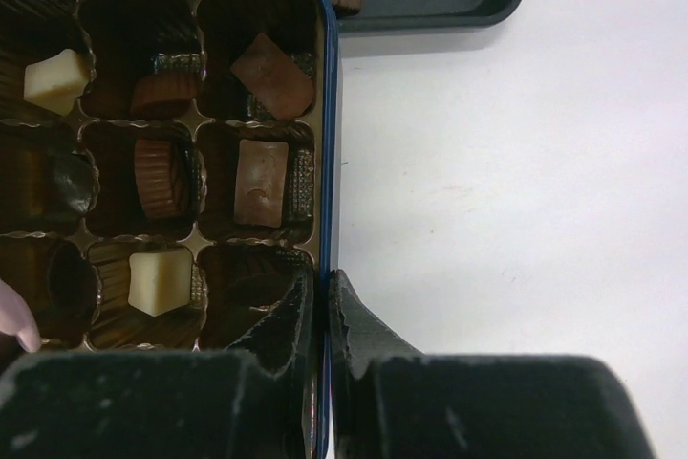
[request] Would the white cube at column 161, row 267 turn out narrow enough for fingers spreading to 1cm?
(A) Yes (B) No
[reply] (B) No
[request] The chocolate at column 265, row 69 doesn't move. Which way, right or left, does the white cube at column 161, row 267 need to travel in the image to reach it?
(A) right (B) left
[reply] (A) right
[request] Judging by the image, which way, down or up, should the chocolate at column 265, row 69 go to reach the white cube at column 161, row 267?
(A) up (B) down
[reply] (B) down
